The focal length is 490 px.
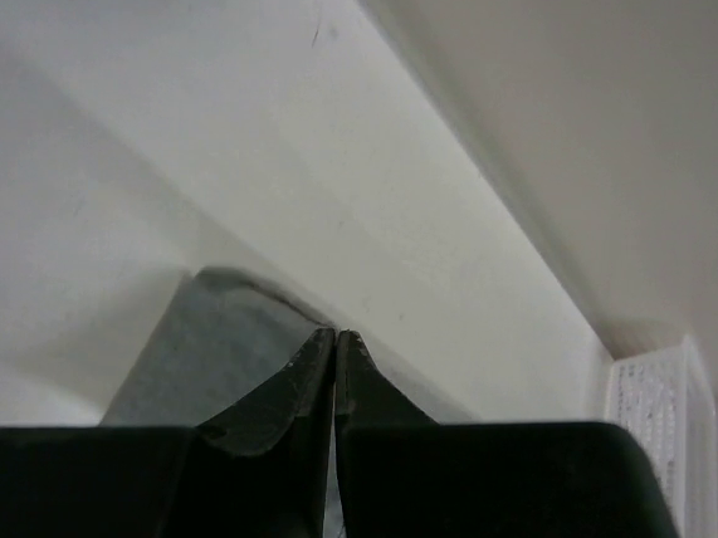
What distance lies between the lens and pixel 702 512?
29.20 inches

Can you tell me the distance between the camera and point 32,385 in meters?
0.202

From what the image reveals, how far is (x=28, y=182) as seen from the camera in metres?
0.211

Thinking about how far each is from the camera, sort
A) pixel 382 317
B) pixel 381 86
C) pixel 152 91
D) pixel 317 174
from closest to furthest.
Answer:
1. pixel 152 91
2. pixel 317 174
3. pixel 382 317
4. pixel 381 86

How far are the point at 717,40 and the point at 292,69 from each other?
315 mm

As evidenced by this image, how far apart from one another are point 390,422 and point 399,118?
0.373 metres

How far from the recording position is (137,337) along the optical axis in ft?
0.779

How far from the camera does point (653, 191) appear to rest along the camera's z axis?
0.505 m

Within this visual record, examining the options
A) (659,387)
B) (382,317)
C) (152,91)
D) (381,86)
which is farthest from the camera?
(659,387)

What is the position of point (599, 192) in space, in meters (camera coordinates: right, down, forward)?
(0.258, -0.081, 0.531)

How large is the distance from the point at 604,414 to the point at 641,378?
7.6 cm

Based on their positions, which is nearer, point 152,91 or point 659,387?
point 152,91

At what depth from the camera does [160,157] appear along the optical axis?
0.845ft

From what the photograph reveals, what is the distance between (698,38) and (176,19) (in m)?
0.371

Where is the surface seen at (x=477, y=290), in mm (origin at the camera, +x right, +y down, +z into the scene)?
(115, 22, 479)

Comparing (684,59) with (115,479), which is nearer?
(115,479)

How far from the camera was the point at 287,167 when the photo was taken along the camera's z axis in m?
0.320

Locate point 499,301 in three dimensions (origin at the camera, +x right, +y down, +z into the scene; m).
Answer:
(0.146, 0.034, 0.510)

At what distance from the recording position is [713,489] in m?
0.752

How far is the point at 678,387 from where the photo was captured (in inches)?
26.97

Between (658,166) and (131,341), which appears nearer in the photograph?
(131,341)

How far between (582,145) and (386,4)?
0.231 meters

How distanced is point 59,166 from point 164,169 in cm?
5.0
